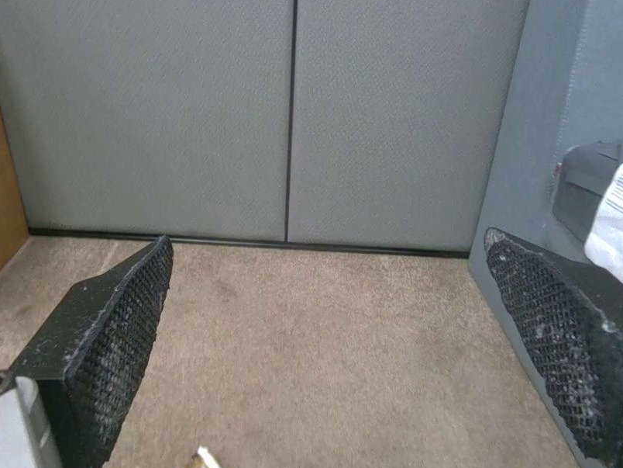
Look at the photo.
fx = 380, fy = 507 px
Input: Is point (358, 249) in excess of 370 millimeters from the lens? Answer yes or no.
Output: yes
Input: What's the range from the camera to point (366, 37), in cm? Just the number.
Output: 68.0
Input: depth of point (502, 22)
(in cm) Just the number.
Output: 68.1
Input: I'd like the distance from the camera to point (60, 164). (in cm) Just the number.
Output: 74.1
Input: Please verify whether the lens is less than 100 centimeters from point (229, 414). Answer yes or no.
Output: yes
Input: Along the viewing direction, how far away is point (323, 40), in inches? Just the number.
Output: 26.7
